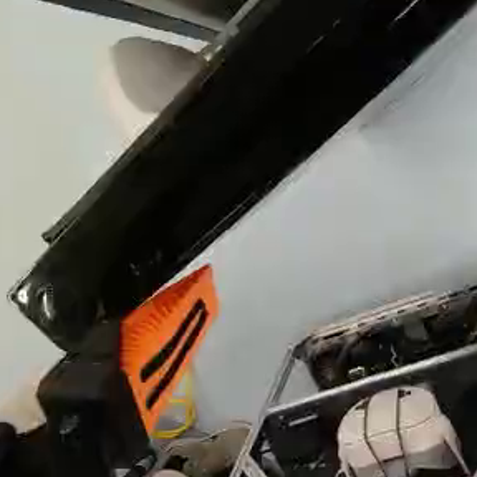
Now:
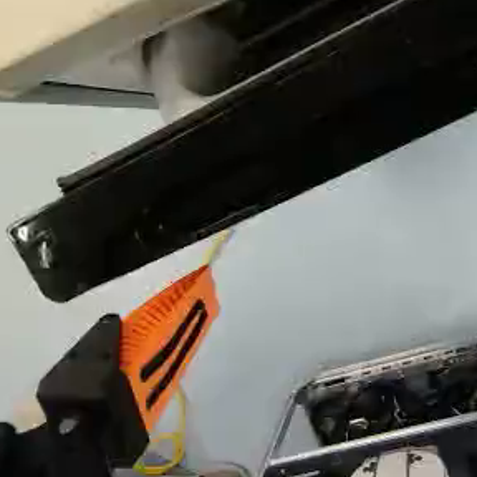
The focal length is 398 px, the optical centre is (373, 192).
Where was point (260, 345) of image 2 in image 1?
[257, 306]
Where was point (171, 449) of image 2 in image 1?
[183, 413]
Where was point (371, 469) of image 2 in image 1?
[363, 407]
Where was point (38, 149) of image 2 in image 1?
[17, 128]
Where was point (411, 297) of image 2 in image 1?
[402, 247]
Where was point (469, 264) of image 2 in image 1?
[458, 209]
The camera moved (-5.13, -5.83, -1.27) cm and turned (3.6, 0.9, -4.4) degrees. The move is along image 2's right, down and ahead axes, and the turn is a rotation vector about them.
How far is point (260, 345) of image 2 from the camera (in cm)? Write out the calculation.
Same point in image 1: (257, 306)
Lens distortion: small
Corrected for the turn = (257, 306) rotated by (-3.6, -0.9, 4.4) degrees = (238, 324)
Disparity in x = 238 - 260 = -22 px
Pixels from centre = 238 - 373 = -135 px
Depth = (focal length × move right - pixels from centre × move ahead) / disparity = (398 × (-5.13) - (-135) × (-1.27)) / (-22) = (-2041.74 - 171.45) / (-22) = -2213.19 / (-22) = 100.6 cm
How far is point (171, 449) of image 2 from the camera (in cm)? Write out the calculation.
Same point in image 1: (183, 413)
Lens distortion: small
Corrected for the turn = (183, 413) rotated by (-3.6, -0.9, 4.4) degrees = (150, 432)
Disparity in x = 150 - 171 = -21 px
Pixels from centre = 150 - 373 = -223 px
Depth = (focal length × move right - pixels from centre × move ahead) / disparity = (398 × (-5.13) - (-223) × (-1.27)) / (-21) = (-2041.74 - 283.21) / (-21) = -2324.95 / (-21) = 110.7 cm
